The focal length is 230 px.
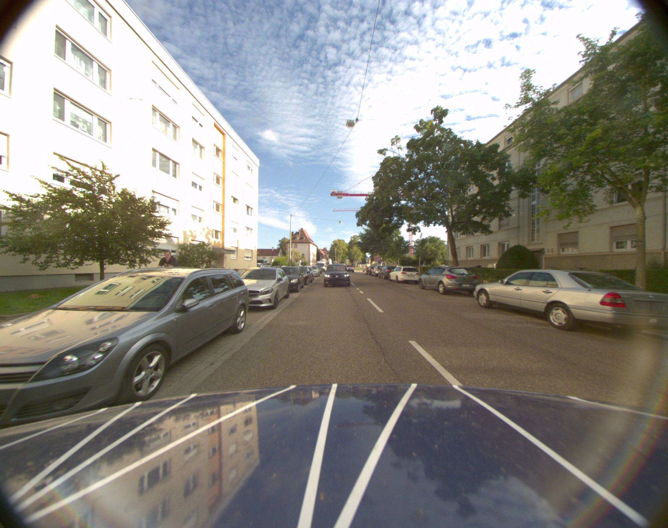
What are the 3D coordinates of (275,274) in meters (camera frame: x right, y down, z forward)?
(-2.43, 0.32, 9.47)

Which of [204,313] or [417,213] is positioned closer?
[204,313]

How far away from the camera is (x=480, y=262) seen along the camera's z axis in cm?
2940

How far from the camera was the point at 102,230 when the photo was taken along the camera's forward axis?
26.5 ft

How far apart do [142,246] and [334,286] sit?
11741 mm

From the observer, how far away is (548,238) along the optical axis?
20.0 metres

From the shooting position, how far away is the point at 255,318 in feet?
24.6

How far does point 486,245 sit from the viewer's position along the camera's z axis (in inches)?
1115

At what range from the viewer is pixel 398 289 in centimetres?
1645

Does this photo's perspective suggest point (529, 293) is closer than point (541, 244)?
Yes

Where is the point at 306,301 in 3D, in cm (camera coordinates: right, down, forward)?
(-134, 160, 1089)

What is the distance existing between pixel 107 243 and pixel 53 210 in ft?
6.78

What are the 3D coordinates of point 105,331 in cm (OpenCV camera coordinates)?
(-264, 75, 269)

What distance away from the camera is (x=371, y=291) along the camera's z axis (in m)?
15.0

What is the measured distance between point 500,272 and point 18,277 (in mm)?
26444

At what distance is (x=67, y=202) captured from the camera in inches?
302

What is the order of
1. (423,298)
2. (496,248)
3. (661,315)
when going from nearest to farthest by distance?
(661,315), (423,298), (496,248)

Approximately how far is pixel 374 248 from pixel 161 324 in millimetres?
46059

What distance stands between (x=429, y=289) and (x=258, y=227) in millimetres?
25837

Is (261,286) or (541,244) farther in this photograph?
(541,244)

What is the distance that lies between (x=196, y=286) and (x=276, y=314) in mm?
4220

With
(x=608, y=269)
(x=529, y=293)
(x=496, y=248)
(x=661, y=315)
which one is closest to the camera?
(x=661, y=315)

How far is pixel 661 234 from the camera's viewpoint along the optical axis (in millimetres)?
13150
